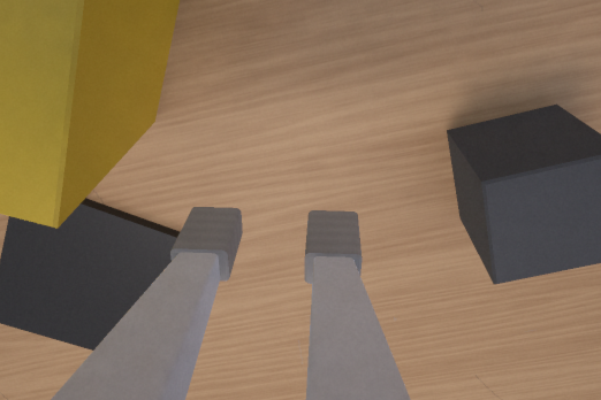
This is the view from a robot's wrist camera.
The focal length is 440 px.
finger alignment to the block near (58, 37):
left by 3.0 centimeters / up by 4.2 centimeters
gripper advance to level with the tile near (77, 272):
3.9 centimeters
the block near (538, 192) distance (gripper tips):
6.4 centimeters
EE-frame vertical error the tile near (77, 272):
down by 5.1 centimeters
left or right from the jaws to the tile near (77, 272):
left
shift to point the gripper at the spot at (227, 9):
left by 1.6 centimeters / up by 3.7 centimeters
distance from camera to the block near (58, 37):
6.7 centimeters
